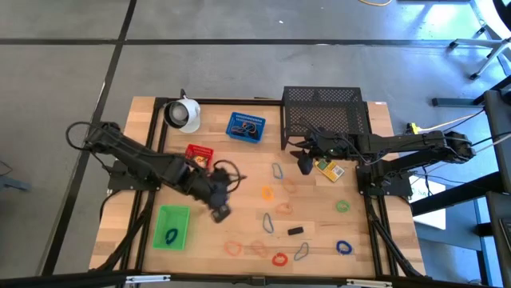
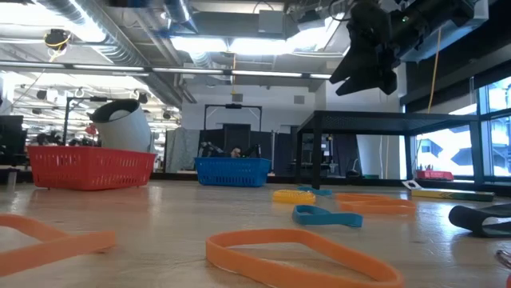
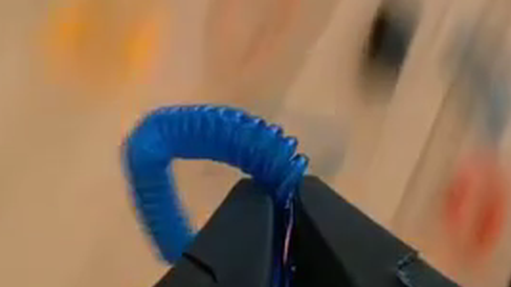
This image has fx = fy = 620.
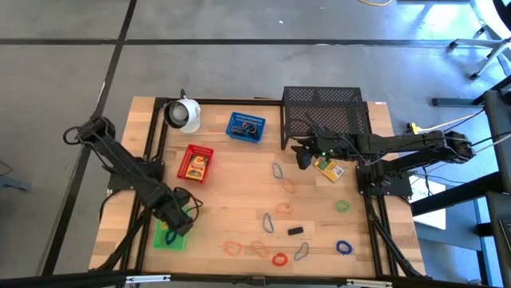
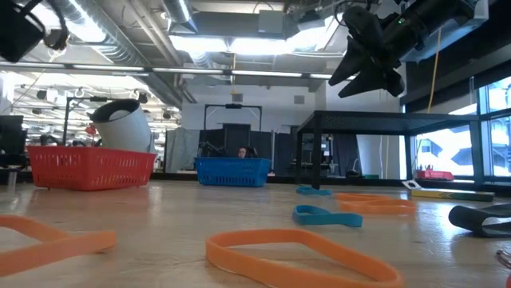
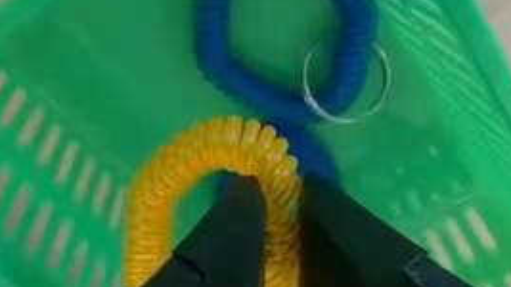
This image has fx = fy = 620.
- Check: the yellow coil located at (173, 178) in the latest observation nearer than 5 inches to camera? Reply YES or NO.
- YES
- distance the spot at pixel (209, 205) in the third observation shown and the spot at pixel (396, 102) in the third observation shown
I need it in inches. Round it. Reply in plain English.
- About 6 inches apart.
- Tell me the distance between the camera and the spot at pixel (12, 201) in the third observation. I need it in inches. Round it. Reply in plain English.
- I'd estimate 12 inches.
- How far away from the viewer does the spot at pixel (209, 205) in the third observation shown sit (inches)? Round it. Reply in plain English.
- It's about 13 inches away.
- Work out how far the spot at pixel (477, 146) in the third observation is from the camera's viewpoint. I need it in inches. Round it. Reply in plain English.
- Estimated at 16 inches.
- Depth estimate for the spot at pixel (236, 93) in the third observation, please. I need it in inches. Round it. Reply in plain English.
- The spot at pixel (236, 93) in the third observation sits about 14 inches away.
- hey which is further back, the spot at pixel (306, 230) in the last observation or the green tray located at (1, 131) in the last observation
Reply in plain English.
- The green tray located at (1, 131) in the last observation is farther.
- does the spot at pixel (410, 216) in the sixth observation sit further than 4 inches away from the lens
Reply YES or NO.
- YES
